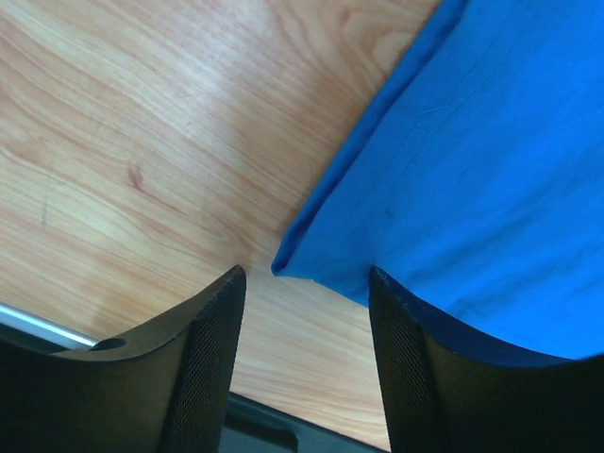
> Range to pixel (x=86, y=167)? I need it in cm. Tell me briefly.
Pixel (x=86, y=167) has a depth from the camera of 12.9cm.
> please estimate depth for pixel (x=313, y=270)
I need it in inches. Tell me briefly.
In camera coordinates, pixel (x=313, y=270) has a depth of 5.8in.
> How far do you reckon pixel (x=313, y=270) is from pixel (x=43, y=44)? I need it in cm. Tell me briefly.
Straight-line distance, pixel (x=313, y=270) to pixel (x=43, y=44): 11.5cm.
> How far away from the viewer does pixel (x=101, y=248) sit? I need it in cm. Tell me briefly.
Measured from the camera, pixel (x=101, y=248) is 14.6cm away.
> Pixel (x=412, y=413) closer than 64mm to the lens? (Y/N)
N
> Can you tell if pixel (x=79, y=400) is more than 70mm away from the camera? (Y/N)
N
